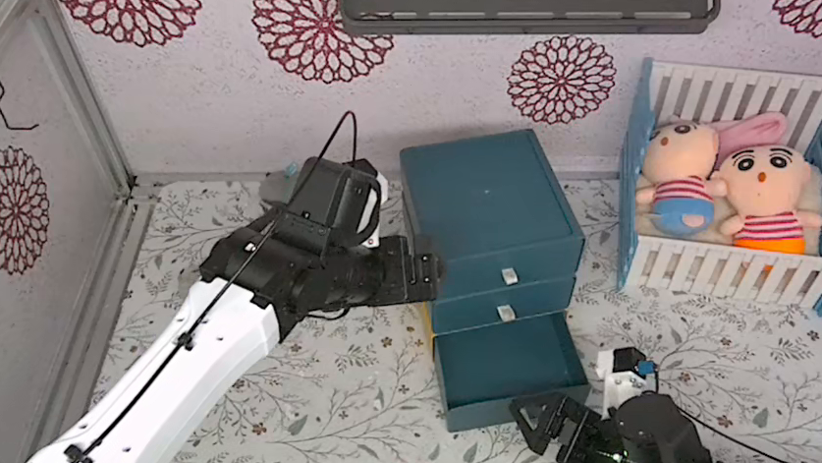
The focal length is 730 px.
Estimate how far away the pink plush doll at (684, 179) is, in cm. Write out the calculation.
Endpoints: (673, 234), (694, 124)
Actual size ≈ 16.8 cm
Size in the image = √((694 − 673)² + (234 − 124)²) = 112 px
Distance from the camera = focal length × actual size ÷ size in the image = 730 × 16.8 ÷ 112 = 109.5 cm
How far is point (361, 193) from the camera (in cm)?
62.7
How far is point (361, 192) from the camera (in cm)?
62.7
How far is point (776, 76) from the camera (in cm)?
110.2
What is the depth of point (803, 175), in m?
1.033
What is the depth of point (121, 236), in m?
1.191
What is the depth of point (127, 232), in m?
1.203
